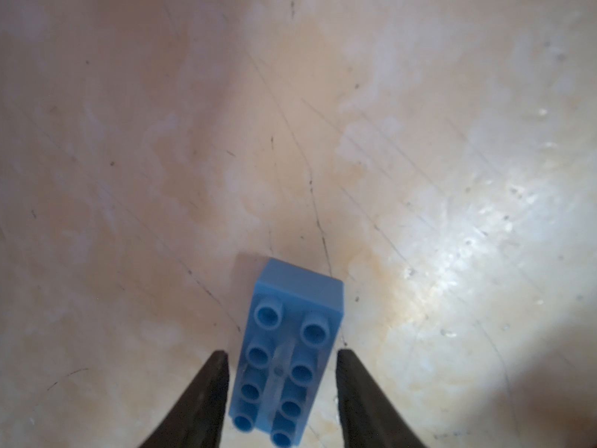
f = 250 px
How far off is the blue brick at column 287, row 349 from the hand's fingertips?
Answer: 11 millimeters
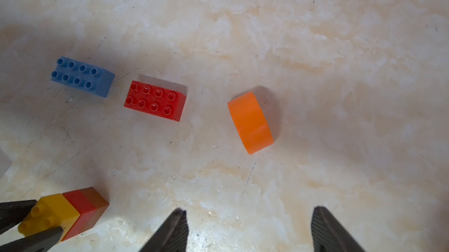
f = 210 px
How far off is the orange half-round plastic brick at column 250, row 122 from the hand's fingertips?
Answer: 132 millimeters
